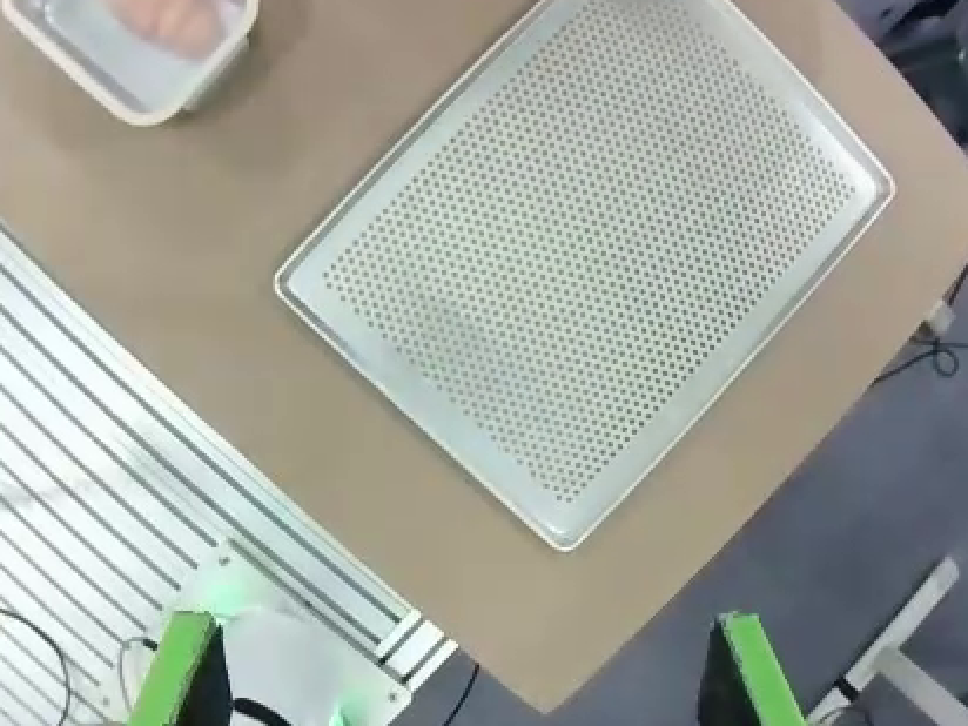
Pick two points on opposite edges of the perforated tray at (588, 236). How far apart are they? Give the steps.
Physical size ≈ 30.8 cm
Edge pixels: (447, 94), (739, 370)
Apparent size = √((739 - 447)² + (370 - 94)²) = 402 px
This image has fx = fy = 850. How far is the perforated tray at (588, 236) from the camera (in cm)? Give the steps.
Distance from the camera = focal length · physical size / apparent size = 850 · 30.8 / 402 = 65.1 cm
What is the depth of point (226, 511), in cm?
78.0
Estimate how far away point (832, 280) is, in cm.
63.9
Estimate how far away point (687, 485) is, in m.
0.656
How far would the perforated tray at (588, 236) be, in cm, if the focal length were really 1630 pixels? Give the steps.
Distance from the camera = focal length · physical size / apparent size = 1630 · 30.8 / 402 = 124.9 cm
